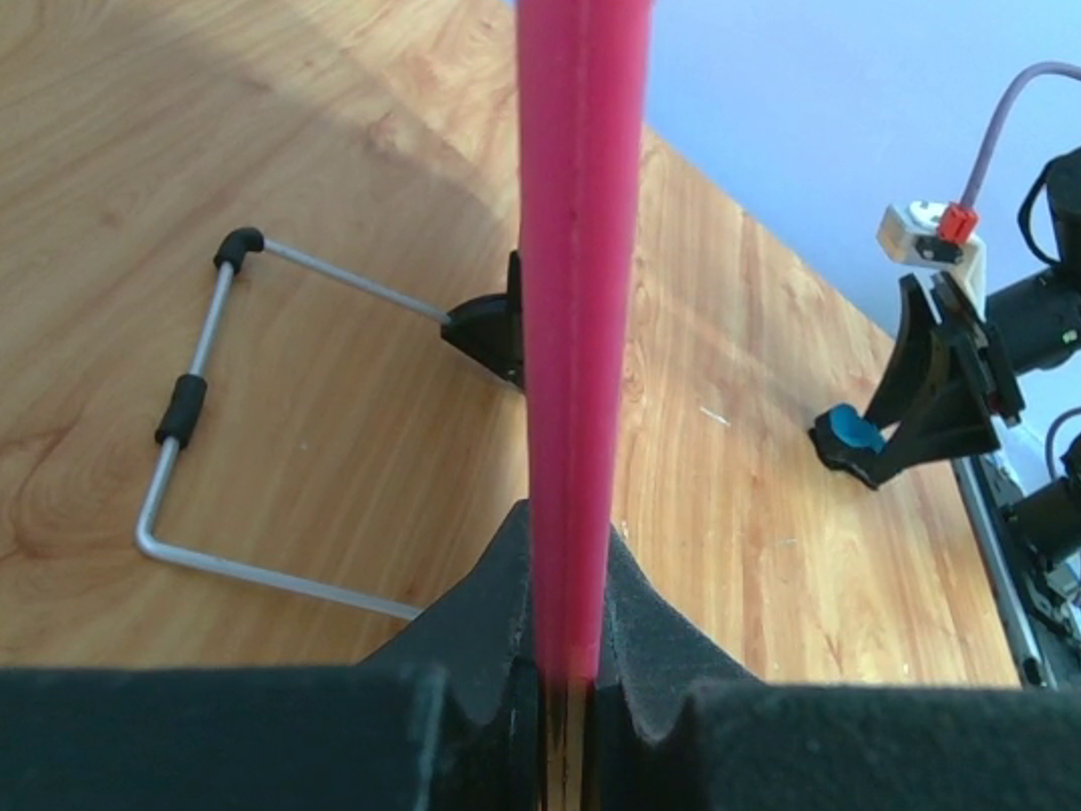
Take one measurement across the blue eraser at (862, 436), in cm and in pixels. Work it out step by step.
True size ≈ 4.6 cm
Endpoints: (831, 410), (880, 451)
Size in the image = √((880 − 831)² + (451 − 410)²) = 64 px
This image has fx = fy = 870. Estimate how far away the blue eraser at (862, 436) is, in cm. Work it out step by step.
Depth = focal length × true size ÷ size in the image = 870 × 4.6 ÷ 64 = 62.5 cm
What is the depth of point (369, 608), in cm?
29.4
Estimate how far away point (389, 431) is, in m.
0.35
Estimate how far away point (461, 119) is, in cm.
57.5
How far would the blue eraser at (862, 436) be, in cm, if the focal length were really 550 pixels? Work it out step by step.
Depth = focal length × true size ÷ size in the image = 550 × 4.6 ÷ 64 = 39.5 cm
